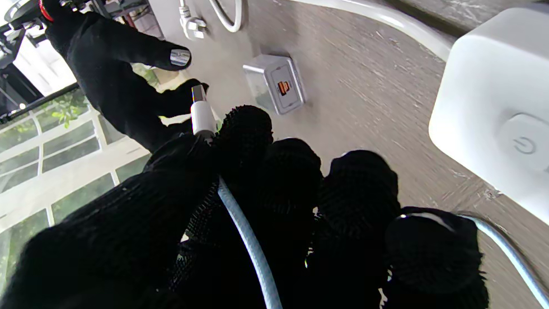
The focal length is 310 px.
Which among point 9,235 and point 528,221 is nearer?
point 528,221

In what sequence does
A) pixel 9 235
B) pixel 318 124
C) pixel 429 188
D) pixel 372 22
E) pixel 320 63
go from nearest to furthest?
pixel 372 22 < pixel 429 188 < pixel 320 63 < pixel 318 124 < pixel 9 235

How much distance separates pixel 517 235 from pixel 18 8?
1.155ft

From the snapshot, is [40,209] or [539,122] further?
[40,209]

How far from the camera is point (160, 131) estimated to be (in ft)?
0.896

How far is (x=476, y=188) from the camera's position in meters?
0.154

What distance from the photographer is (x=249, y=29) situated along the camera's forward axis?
0.308 meters

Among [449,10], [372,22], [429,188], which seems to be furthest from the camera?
[429,188]

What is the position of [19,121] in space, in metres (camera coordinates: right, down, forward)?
(-0.712, -0.093, 0.790)

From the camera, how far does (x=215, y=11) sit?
347 millimetres

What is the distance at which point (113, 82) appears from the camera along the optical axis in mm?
247

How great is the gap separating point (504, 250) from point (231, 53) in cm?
35.1

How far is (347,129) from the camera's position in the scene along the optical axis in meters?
0.234

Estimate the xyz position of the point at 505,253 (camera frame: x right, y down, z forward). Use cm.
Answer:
(11.0, 4.8, 15.7)

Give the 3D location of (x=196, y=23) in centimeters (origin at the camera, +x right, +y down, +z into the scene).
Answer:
(-11.7, -19.5, 44.4)

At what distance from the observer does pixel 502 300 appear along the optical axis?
0.583 feet

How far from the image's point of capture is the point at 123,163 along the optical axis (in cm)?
70.3

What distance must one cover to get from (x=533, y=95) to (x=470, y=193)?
86 mm

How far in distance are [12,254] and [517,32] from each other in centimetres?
82.4

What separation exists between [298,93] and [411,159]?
11.8 cm

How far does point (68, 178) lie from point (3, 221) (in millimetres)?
158

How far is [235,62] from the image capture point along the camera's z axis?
0.409 meters

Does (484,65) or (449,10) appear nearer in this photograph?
(484,65)
